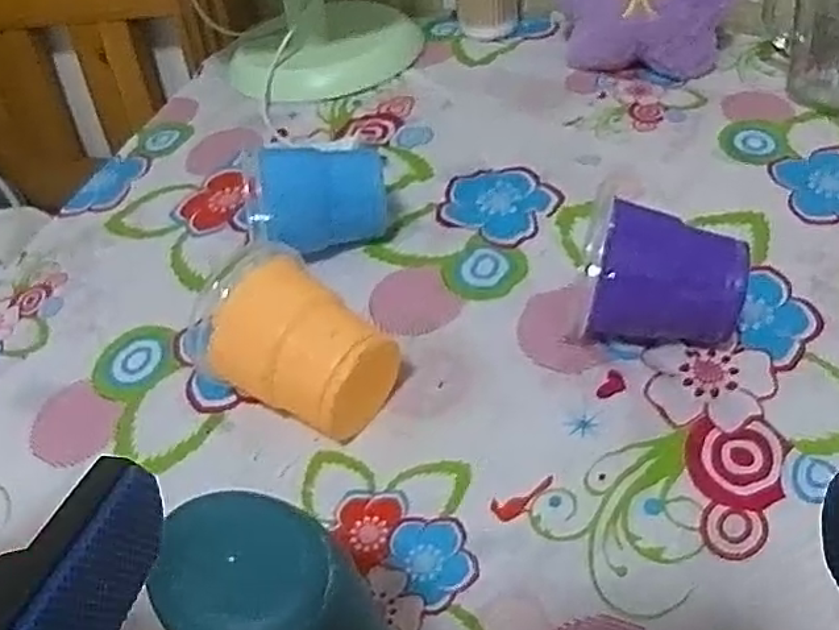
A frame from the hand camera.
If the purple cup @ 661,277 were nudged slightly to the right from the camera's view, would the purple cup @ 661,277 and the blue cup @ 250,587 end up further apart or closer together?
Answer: Further apart.
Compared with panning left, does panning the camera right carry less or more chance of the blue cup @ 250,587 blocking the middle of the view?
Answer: Less.
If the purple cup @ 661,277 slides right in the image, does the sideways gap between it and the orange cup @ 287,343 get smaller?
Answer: No.
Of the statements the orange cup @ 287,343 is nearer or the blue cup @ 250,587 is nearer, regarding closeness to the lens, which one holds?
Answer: The blue cup is nearer.
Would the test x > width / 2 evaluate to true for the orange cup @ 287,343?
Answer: No.
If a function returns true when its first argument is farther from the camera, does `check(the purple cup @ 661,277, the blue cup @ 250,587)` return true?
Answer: Yes.
